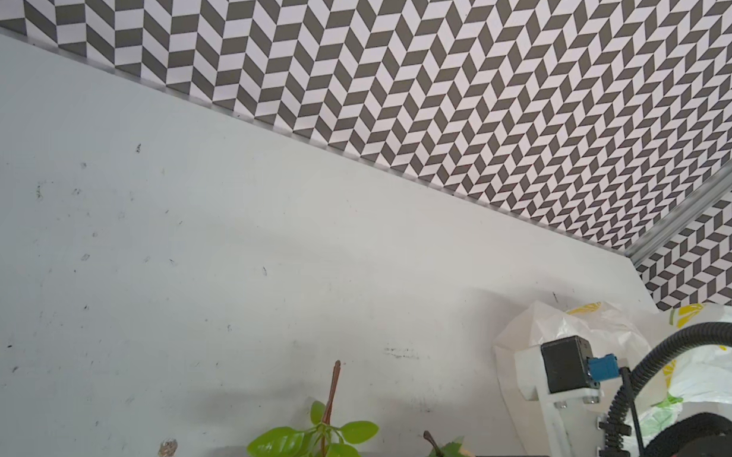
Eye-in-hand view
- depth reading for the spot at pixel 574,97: 56 cm
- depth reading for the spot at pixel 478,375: 43 cm
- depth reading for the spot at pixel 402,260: 51 cm
